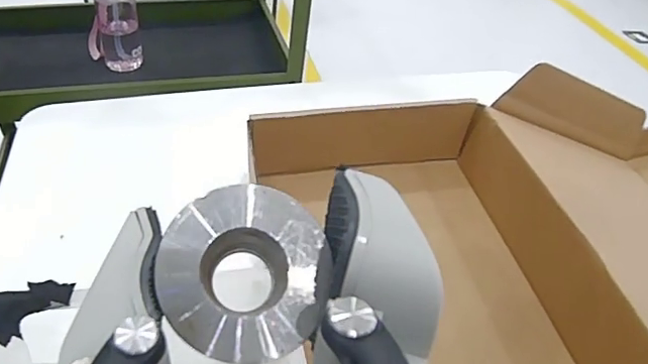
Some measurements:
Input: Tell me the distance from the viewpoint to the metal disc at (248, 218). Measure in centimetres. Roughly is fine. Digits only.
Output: 11
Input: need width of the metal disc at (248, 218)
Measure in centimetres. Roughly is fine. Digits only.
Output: 4
